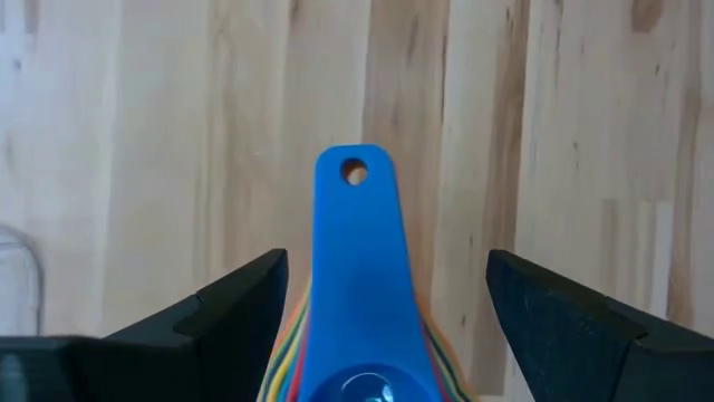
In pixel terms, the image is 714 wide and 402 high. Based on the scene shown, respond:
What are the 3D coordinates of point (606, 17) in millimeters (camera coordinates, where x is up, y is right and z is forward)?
(105, 139, 200)

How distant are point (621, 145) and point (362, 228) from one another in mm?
169

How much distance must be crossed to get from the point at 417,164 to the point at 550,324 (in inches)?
5.11

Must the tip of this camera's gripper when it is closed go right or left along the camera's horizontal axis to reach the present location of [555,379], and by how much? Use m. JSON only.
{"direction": "right", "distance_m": 0.032}

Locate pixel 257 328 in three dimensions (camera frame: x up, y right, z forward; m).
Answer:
(-0.029, -0.024, 0.083)

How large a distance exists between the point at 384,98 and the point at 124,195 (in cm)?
15.1

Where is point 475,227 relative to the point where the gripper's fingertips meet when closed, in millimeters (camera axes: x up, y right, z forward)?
(7, 54, 89)

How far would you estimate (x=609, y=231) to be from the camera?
0.200 m

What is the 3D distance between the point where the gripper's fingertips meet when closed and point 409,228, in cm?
9.0

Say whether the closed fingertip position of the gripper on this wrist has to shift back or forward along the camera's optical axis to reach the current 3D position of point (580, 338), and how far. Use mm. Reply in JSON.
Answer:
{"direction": "back", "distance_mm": 41}

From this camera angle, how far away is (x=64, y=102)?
0.194 metres

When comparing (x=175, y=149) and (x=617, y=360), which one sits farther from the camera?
(x=175, y=149)

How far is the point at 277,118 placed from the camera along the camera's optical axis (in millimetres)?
197

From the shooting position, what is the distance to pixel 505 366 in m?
0.199

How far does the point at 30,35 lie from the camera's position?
194 mm

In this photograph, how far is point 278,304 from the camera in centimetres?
9.7

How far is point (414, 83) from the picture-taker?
0.650 ft

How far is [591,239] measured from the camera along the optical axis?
0.200 m

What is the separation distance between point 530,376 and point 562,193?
143 millimetres

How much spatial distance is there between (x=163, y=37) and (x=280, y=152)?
3.54 inches

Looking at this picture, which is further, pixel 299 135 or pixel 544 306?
pixel 299 135

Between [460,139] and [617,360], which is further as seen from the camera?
[460,139]

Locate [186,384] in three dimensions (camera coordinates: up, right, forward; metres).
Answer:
(-0.028, -0.027, 0.056)

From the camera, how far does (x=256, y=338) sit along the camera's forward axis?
0.082 metres

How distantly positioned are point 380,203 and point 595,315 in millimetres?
74
